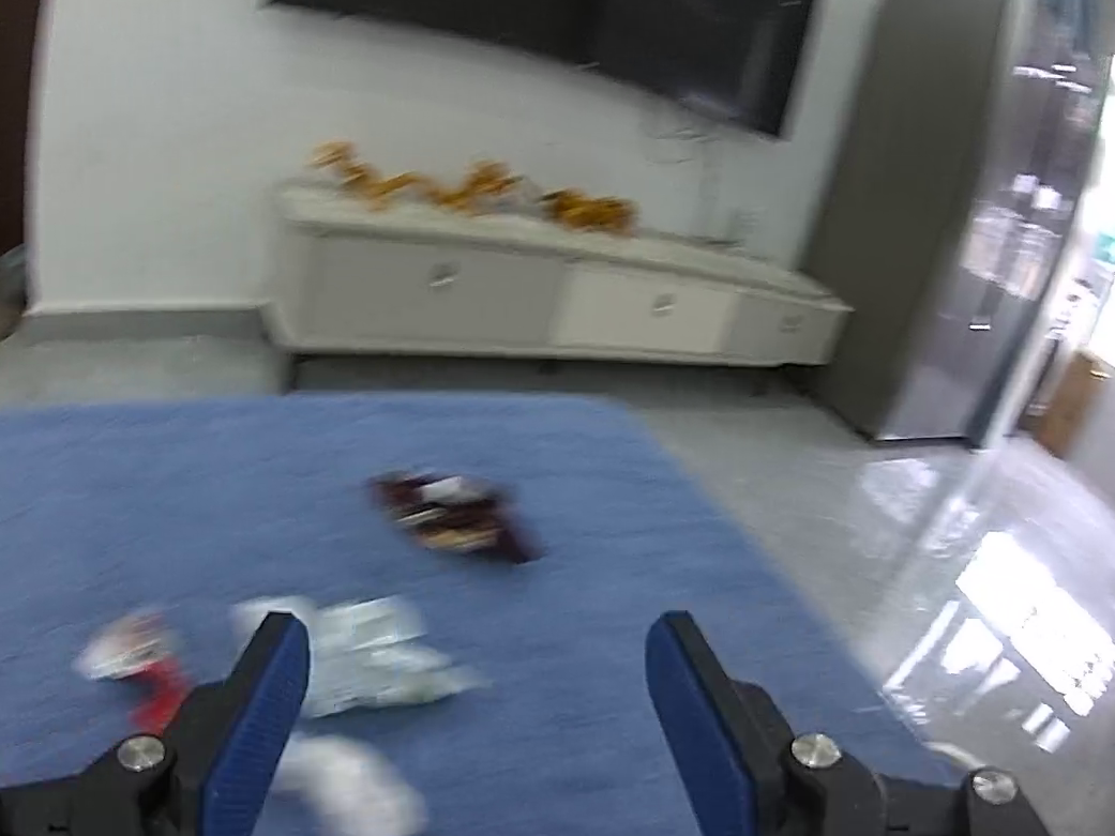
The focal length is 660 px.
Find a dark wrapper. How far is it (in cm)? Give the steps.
Location: (456, 516)
Endpoints: (449, 552), (462, 475)
Apparent size = sqrt((462 - 449)^2 + (552 - 475)^2) = 78 px
True size: about 4.6 cm
Depth = focal length * true size / apparent size = 660 * 4.6 / 78 = 38.9 cm
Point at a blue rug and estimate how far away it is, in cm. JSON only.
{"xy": [542, 800], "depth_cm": 26.6}
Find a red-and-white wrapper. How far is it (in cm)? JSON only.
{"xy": [135, 655], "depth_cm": 26.1}
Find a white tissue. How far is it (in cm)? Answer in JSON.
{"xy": [366, 808], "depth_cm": 22.5}
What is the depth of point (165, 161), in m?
1.237
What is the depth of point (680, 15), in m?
1.413
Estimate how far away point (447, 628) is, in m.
0.341
